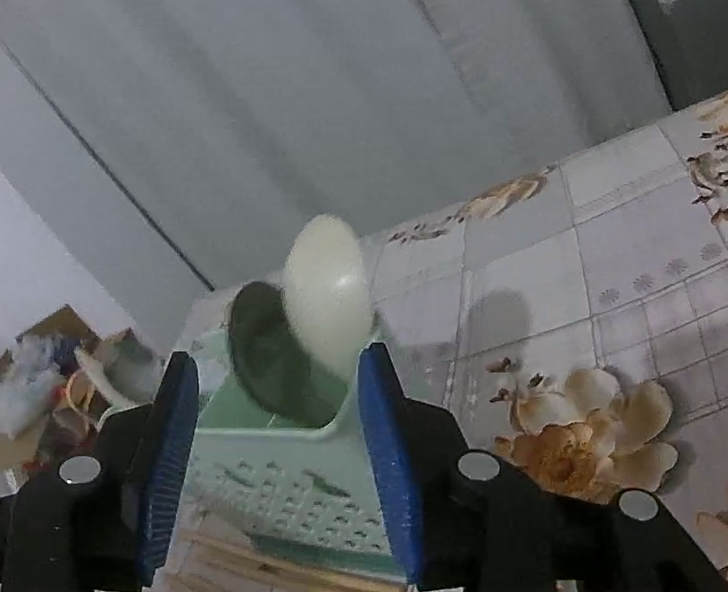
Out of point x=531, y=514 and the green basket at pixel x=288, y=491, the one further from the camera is the green basket at pixel x=288, y=491.
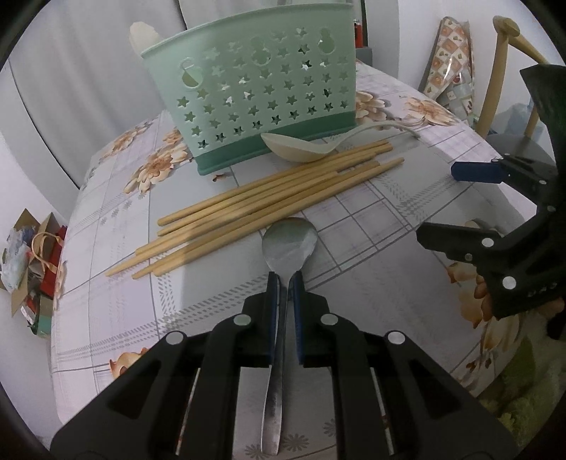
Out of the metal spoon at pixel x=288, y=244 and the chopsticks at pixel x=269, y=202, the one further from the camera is the chopsticks.
